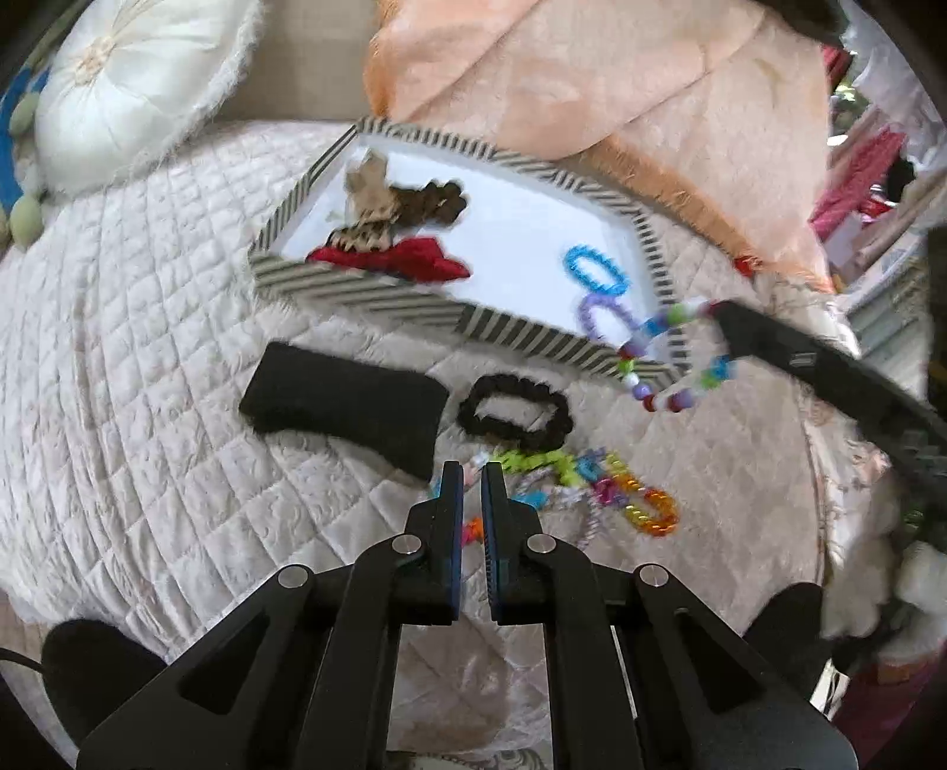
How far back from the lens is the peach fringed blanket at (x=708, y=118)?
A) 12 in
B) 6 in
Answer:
A
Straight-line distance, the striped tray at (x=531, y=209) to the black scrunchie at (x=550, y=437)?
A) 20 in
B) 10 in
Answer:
B
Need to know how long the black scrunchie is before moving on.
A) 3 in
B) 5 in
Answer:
A
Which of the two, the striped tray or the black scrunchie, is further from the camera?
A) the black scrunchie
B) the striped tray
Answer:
B
